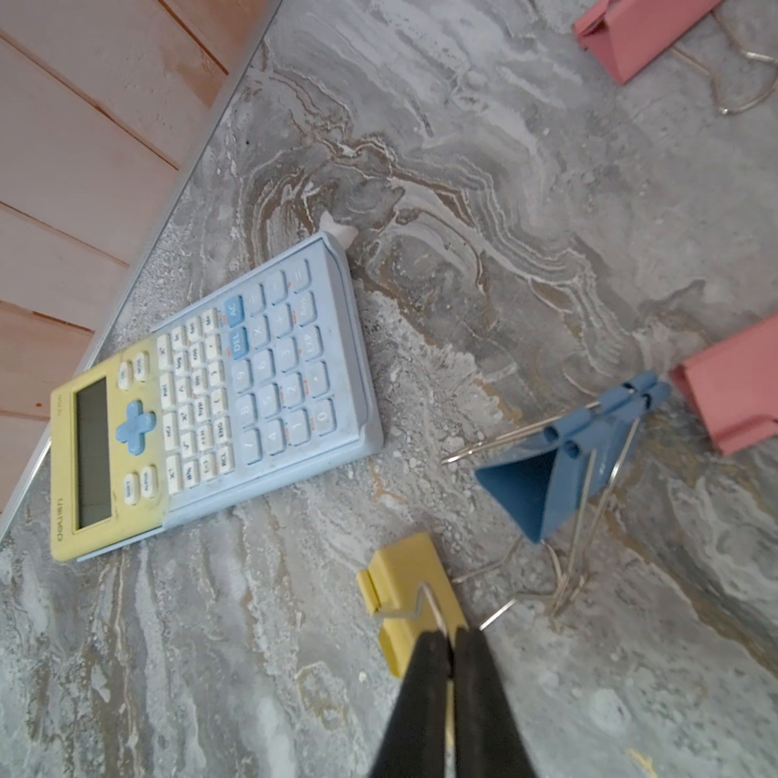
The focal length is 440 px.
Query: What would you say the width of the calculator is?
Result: 3.2 in
